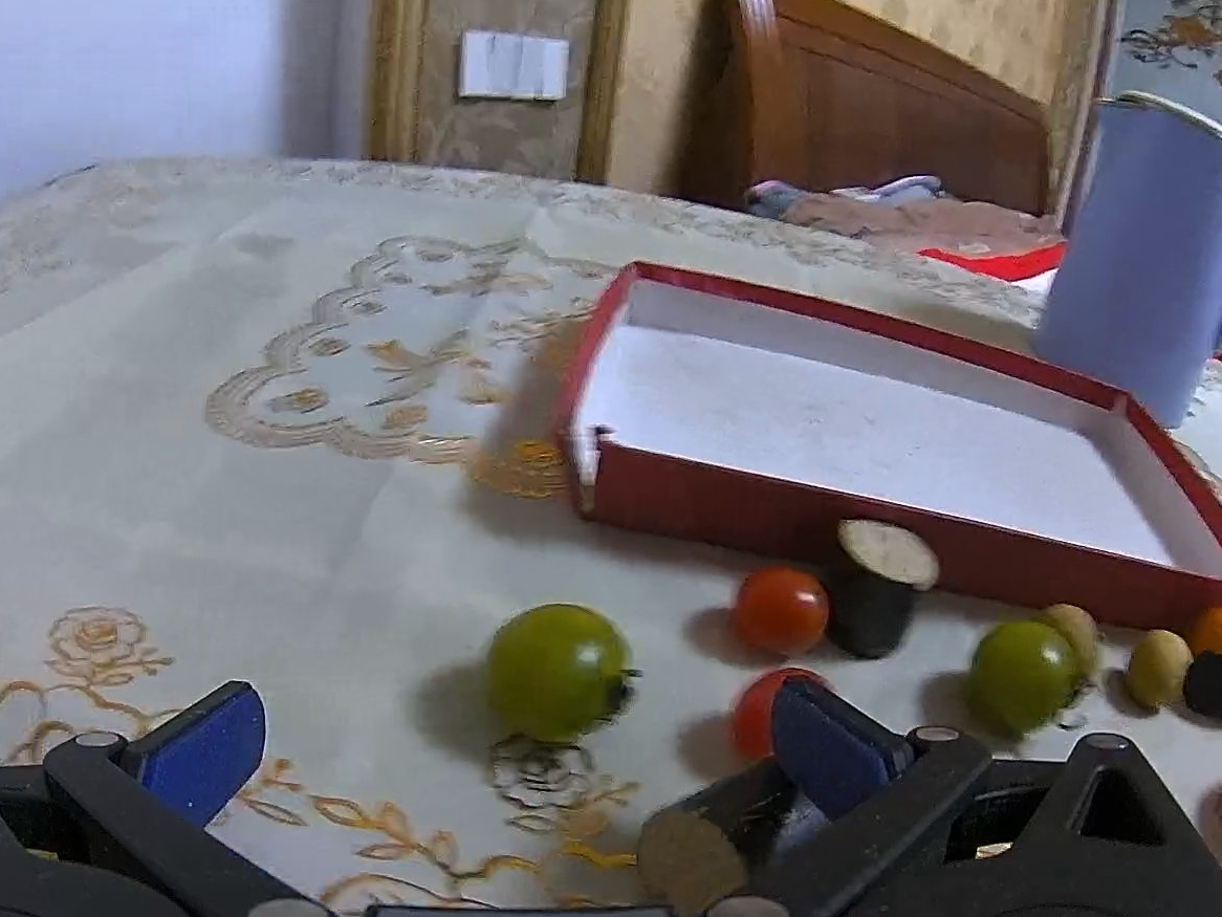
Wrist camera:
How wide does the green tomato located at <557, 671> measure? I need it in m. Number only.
0.035
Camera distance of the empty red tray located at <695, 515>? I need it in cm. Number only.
24.7
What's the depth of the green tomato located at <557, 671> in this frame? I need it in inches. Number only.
6.8
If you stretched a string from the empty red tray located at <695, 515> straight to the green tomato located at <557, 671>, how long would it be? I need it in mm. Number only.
94
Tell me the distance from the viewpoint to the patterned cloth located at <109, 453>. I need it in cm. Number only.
26.5
